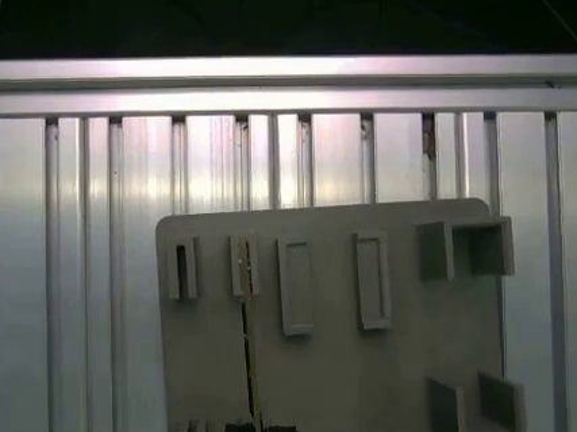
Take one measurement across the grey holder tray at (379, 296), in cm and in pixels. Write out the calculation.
Real size ≈ 20.5 cm
Opposite edges: (167, 375), (500, 356)
Size in pixels = √((500 - 167)² + (375 - 356)²) = 334 px
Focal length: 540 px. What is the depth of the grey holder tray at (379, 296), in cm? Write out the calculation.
Depth = focal length · real size / size in pixels = 540 · 20.5 / 334 = 33.1 cm
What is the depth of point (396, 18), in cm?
116.7
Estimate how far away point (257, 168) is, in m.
0.338
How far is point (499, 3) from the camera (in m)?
1.176
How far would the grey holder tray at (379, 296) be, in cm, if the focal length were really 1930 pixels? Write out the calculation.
Depth = focal length · real size / size in pixels = 1930 · 20.5 / 334 = 118.5 cm
